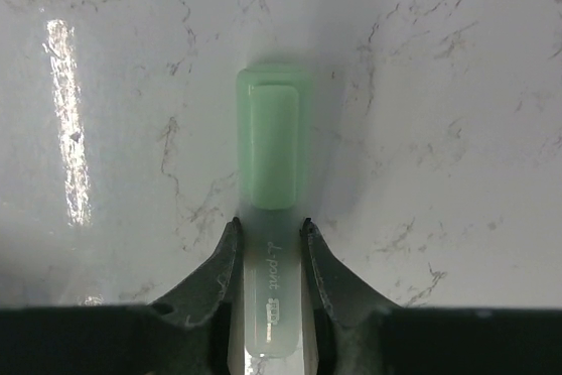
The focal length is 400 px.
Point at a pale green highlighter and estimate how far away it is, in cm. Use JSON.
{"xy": [273, 92], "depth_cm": 12.1}
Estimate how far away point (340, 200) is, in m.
0.151
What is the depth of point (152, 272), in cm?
15.9
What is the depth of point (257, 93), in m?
0.121
